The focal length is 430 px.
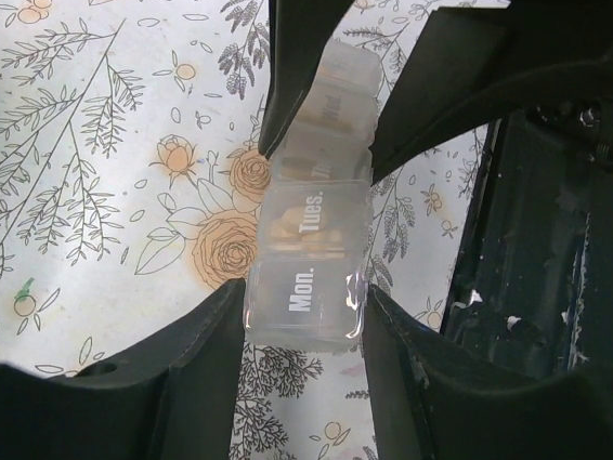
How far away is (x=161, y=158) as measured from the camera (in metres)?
0.202

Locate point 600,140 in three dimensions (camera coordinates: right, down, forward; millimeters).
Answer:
(183, -56, 262)

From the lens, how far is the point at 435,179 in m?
0.236

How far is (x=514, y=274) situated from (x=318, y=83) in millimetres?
149

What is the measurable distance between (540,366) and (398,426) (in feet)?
0.558

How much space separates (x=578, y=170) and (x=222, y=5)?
235 millimetres

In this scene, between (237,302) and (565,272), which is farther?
(565,272)

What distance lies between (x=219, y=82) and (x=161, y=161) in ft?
0.174

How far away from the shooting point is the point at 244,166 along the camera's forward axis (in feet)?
0.691

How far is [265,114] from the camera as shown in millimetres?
158

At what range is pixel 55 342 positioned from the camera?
16.9 centimetres

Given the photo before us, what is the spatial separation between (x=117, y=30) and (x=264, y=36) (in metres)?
0.075

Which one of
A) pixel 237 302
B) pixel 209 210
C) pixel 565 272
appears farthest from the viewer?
pixel 565 272

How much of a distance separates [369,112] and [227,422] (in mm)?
137

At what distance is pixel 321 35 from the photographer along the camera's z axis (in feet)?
0.374

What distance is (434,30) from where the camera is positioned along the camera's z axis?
16.0cm

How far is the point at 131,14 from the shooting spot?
0.721 feet

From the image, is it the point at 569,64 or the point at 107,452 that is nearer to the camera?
the point at 107,452

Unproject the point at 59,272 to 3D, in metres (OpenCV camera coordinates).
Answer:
(-0.104, 0.018, 0.177)

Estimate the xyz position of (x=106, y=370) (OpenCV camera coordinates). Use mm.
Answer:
(-34, 24, 72)

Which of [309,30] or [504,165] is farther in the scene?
[504,165]

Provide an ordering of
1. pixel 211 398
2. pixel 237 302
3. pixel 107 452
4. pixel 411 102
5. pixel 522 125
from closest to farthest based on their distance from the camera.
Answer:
pixel 107 452 < pixel 211 398 < pixel 237 302 < pixel 411 102 < pixel 522 125

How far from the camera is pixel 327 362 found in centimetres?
19.3
